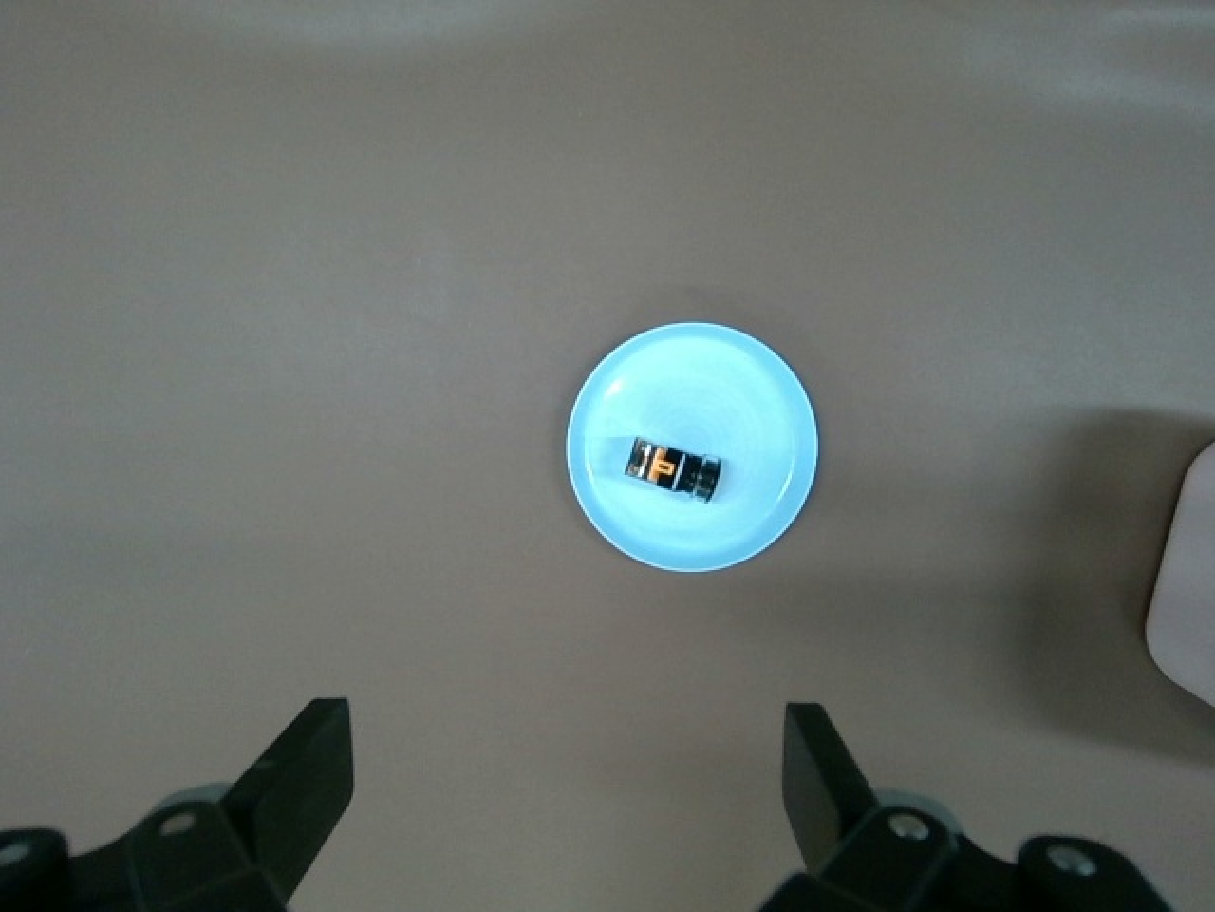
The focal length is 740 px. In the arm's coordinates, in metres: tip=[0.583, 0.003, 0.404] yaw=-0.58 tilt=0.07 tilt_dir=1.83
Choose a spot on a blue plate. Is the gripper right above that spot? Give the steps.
Blue plate: at (693, 451)
Where the gripper would land: (627, 522)
Error right in the picture: about 0.052 m
Error up in the picture: about 0.053 m
Picture right, in the arm's axes = (cos(yaw), sin(yaw)) = (cos(-0.58), sin(-0.58)) = (0.836, -0.548)
Picture up, in the arm's axes = (-sin(yaw), cos(yaw)) = (0.548, 0.836)
Move = error right * picture right + error up * picture up = 0.052 * (0.836, -0.548) + 0.053 * (0.548, 0.836) = (0.073, 0.016) m
New position = tip + move = (0.583, 0.003) + (0.073, 0.016) = (0.656, 0.019) m
Distance to move = sqrt(0.073^2 + 0.016^2) = 0.075 m
Lined up (within 0.02 m)? 0.075 >= 0.02, so no
